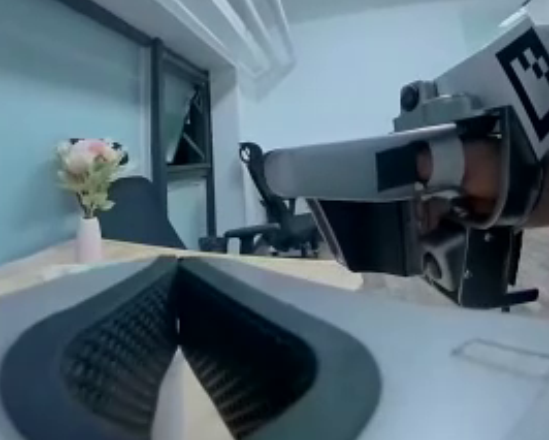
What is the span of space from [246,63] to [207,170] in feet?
3.993

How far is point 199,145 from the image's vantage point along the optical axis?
2.650m

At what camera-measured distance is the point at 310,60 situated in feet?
10.739

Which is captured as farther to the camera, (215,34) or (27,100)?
(215,34)

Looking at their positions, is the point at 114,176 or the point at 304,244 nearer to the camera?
the point at 114,176

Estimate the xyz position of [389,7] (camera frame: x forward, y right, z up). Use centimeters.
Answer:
(302.9, 144.4, 221.0)

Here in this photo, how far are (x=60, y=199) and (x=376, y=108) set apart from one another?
3.099 metres

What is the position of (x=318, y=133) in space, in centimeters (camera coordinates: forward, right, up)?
(338.4, 50.3, 90.3)

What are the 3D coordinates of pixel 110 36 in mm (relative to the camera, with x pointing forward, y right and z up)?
(1316, -863, 974)

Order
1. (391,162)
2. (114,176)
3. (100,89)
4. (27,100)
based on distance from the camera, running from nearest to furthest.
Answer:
(391,162) → (114,176) → (27,100) → (100,89)

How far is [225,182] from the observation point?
2725mm

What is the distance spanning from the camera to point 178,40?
67.83 inches

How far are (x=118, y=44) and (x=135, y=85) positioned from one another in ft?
0.925

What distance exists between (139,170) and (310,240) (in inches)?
53.74

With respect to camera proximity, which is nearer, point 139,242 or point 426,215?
point 426,215

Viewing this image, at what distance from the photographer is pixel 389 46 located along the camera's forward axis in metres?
3.109

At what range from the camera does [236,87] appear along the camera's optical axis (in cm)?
254.3

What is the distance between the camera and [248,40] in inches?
96.39

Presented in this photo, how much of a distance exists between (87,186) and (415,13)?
3794 millimetres

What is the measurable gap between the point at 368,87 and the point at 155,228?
2.811m

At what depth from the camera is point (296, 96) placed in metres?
3.364

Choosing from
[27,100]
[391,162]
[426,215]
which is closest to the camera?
[391,162]

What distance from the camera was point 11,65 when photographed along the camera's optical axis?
0.773 m
